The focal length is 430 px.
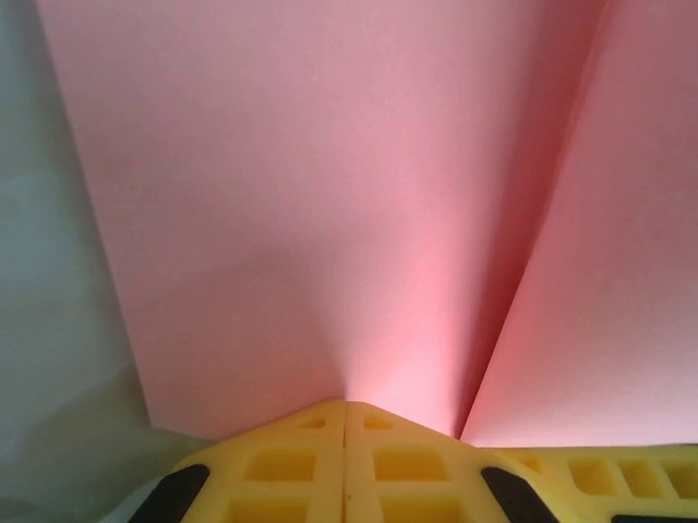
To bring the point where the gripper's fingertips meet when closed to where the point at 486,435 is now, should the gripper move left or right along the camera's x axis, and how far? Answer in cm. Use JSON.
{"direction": "right", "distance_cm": 3.8}

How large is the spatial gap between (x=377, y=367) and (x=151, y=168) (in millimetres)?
60

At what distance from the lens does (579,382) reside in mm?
97

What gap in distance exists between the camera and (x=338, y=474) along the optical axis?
6.2cm

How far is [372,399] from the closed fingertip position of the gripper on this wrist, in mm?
8

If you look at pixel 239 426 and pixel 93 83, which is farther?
pixel 239 426

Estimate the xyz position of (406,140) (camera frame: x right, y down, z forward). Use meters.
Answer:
(0.010, -0.019, 0.066)

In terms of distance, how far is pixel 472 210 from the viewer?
7.9cm

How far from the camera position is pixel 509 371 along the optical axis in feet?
0.333

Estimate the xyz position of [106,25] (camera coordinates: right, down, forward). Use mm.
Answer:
(-24, -24, 42)

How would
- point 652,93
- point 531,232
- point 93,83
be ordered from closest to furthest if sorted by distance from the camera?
1. point 93,83
2. point 652,93
3. point 531,232

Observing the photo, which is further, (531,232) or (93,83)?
(531,232)

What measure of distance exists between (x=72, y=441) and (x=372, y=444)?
0.045 m

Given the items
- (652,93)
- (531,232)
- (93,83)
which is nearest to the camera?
(93,83)

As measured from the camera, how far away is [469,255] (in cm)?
8.5

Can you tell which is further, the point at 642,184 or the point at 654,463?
the point at 654,463

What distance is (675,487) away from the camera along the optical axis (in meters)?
0.099

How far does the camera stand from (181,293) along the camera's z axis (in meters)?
0.058

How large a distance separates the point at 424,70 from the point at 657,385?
0.086 m

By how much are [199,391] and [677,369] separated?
9.7 cm

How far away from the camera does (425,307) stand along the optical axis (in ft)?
0.290

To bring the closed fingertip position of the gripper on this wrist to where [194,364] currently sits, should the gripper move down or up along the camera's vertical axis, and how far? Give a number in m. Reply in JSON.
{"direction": "up", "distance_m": 0.019}

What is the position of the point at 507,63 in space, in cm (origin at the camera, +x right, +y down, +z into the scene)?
(2.6, -3.1, 6.6)

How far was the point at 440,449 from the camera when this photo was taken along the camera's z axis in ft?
0.227

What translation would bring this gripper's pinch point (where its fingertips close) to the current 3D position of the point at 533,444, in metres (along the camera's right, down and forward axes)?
(0.048, 0.011, 0.013)
